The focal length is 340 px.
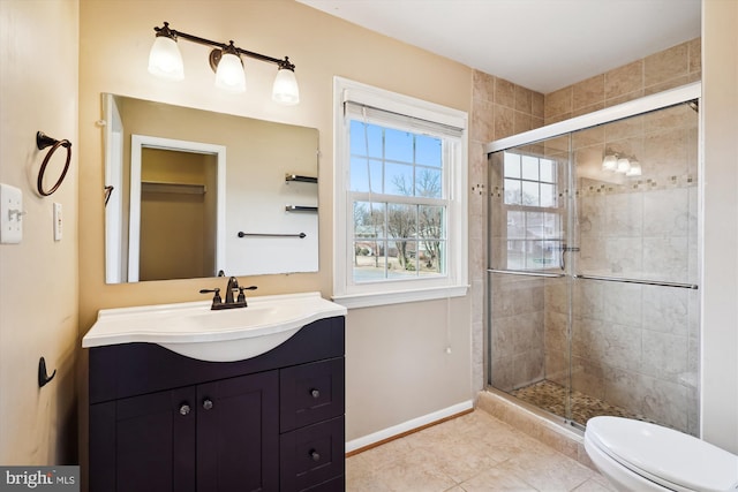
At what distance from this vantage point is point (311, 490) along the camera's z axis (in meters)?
1.39

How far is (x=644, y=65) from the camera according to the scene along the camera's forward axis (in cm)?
237

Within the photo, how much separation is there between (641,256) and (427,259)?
4.54ft

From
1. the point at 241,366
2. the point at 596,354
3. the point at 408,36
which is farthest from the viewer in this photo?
the point at 596,354

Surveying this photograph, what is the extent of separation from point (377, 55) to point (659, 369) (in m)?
2.69

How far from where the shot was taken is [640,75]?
2393 mm

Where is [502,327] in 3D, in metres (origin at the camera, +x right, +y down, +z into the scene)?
(1.05, 0.65, 2.68)

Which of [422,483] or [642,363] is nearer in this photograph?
[422,483]

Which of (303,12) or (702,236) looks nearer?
(702,236)

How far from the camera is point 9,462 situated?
0.76 meters

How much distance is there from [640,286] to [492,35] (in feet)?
6.30

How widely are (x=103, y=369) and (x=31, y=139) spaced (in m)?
0.70

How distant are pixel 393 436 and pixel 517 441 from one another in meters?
0.77

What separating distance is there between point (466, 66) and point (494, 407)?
2464 millimetres

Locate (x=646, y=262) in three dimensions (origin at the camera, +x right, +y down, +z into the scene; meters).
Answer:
(1.79, 0.10, 2.19)

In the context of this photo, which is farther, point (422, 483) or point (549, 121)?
point (549, 121)

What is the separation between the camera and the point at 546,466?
188 cm

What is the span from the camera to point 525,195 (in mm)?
2564

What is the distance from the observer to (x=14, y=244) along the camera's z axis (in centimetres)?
78

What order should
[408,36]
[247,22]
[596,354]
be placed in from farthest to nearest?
[596,354] > [408,36] > [247,22]

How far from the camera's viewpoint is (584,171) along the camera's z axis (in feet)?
7.75

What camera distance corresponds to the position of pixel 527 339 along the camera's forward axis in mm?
2787

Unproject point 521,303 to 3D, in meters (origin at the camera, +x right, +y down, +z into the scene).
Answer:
(1.22, 0.46, 2.72)
